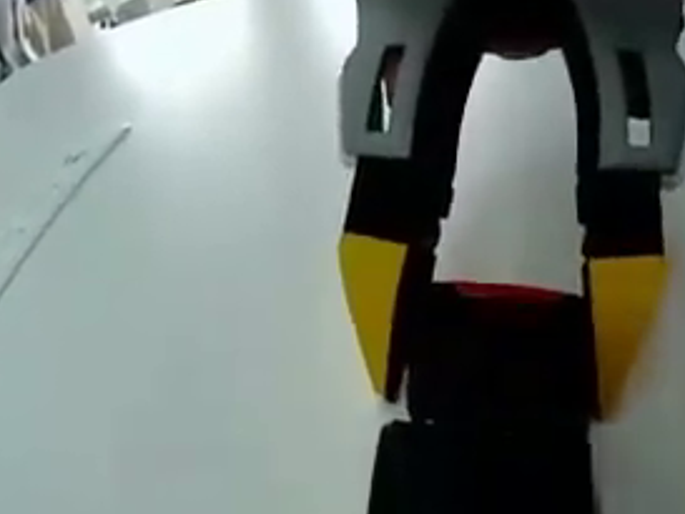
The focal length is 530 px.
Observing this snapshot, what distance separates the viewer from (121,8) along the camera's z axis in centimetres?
351.3

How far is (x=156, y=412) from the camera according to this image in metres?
0.181

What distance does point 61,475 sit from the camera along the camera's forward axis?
170 millimetres

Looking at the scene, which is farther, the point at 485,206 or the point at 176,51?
the point at 176,51

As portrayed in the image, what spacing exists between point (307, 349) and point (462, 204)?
9.6 cm

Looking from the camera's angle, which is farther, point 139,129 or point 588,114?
point 139,129

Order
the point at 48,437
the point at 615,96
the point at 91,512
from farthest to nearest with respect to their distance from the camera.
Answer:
the point at 48,437, the point at 91,512, the point at 615,96

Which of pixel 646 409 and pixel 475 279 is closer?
pixel 646 409

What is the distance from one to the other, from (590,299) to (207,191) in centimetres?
21.2

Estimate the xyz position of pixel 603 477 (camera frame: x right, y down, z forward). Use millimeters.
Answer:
(73, 62, 128)

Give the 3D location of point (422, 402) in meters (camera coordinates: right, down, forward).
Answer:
(0.022, 0.040, 0.142)

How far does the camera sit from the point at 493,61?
0.348 meters

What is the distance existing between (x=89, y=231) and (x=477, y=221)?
21.5cm

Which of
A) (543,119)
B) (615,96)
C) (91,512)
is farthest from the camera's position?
(543,119)

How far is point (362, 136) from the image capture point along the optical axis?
0.151 meters

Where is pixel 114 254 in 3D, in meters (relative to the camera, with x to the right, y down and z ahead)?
(-0.120, -0.006, 0.262)

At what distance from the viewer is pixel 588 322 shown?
0.447ft

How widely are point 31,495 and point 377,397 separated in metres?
0.142

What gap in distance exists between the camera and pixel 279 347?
0.625ft

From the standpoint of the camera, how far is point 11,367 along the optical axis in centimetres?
22.1

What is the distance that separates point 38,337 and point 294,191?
0.146 meters

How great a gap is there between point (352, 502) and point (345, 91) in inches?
4.71

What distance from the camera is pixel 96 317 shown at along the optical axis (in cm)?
22.9
